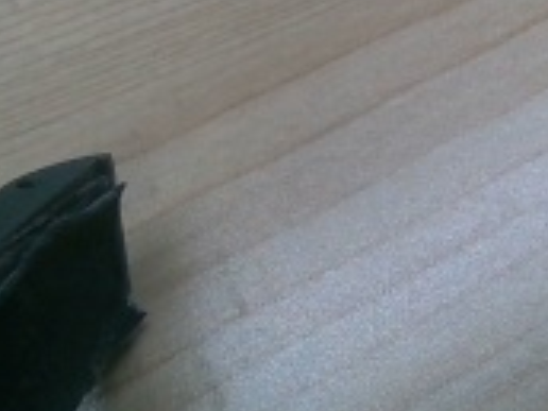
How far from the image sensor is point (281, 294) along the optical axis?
3.98 inches

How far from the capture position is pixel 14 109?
0.119m

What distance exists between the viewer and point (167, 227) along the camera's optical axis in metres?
0.108

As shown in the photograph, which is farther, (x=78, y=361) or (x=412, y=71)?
(x=412, y=71)

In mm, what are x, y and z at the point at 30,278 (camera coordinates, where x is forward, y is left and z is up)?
(72, 23, -7)

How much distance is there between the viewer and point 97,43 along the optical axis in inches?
4.80

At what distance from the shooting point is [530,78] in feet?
0.349

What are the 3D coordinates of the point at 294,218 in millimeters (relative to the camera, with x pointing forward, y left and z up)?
(105, -3, -2)

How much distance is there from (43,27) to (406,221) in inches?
2.82

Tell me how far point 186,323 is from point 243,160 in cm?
2.6

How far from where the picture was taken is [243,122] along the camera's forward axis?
0.367 ft

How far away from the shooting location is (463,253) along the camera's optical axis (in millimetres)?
98

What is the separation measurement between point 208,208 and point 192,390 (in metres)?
0.026

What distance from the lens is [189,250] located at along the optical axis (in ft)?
0.347

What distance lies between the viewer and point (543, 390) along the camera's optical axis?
9.0 centimetres

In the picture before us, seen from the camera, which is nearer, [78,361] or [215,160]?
[78,361]

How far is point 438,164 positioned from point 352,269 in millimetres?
21

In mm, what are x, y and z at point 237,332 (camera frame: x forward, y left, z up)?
(100, 5, -17)

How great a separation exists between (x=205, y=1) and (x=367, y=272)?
56mm
